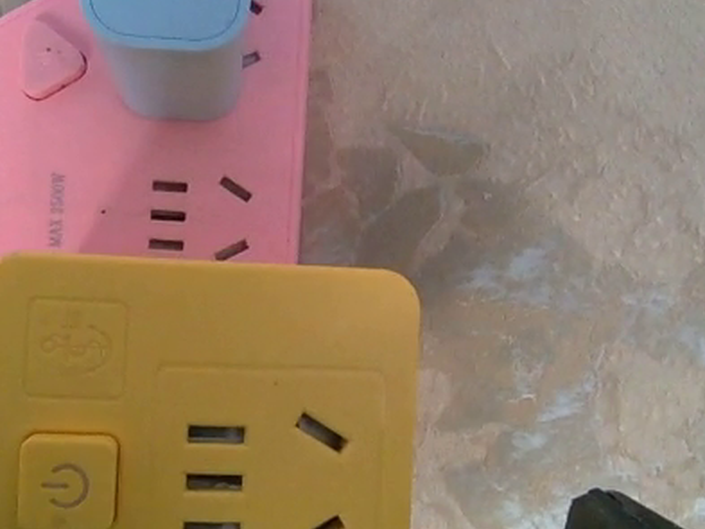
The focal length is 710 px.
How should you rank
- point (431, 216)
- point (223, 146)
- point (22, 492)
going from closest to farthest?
point (22, 492) < point (223, 146) < point (431, 216)

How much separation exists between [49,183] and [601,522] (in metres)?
0.122

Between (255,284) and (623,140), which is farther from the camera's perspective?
(623,140)

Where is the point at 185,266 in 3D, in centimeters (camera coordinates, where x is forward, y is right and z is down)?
(9.1, -2.2, 0.0)

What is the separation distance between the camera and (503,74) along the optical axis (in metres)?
0.176

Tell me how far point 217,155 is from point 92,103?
0.099 ft

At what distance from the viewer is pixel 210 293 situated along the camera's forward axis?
9.1cm

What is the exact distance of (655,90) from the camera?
0.169 meters

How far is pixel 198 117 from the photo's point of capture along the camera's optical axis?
5.83 inches

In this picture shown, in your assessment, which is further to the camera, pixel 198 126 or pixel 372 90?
pixel 372 90

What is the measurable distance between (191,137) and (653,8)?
0.110 m

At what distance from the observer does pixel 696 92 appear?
16.8 centimetres

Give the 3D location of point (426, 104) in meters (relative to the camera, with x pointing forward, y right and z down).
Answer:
(0.179, 0.018, -0.039)

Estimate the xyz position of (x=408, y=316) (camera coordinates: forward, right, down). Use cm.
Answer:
(9.5, 0.7, 0.7)

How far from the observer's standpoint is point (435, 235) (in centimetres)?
17.6

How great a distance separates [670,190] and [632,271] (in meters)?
0.020

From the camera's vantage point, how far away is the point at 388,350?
9.5 cm

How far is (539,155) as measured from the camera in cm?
17.3

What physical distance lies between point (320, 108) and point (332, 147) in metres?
0.011

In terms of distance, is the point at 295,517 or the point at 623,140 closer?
the point at 295,517

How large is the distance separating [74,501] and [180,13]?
77mm

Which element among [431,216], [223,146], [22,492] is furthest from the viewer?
[431,216]

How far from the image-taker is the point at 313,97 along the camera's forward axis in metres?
0.185
